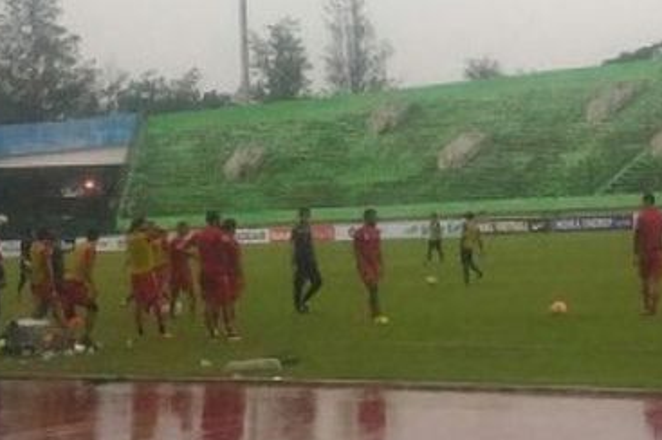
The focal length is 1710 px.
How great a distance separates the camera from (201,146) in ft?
261

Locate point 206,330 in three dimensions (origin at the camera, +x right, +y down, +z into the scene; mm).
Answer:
(-1780, 1585, 24618)

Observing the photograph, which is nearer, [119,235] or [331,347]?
[331,347]

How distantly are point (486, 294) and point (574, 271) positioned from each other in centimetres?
562

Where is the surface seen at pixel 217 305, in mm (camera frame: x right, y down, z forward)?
(-1554, 1171, 23532)

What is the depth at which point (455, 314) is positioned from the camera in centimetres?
2533

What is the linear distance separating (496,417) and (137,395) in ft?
14.9

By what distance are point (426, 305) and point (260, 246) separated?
3298cm

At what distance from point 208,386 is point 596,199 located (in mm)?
47414

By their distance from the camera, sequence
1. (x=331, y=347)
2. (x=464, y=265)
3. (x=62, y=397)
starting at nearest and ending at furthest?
1. (x=62, y=397)
2. (x=331, y=347)
3. (x=464, y=265)

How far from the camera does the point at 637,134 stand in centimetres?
6707

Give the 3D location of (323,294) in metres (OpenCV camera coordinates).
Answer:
(-0.13, 1.36, 31.12)

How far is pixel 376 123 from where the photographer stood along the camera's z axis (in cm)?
7649

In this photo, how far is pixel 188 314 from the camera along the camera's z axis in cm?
2766

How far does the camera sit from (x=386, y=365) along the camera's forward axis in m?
19.0

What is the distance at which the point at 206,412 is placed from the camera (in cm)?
1561

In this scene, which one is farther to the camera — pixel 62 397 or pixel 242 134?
pixel 242 134

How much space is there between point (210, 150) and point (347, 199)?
10059 millimetres

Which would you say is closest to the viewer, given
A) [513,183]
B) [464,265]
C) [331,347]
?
[331,347]

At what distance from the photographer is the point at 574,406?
14625 mm

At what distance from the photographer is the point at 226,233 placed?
23.8 meters

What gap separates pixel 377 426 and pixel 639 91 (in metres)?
57.9

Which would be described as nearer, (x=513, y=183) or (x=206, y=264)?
(x=206, y=264)
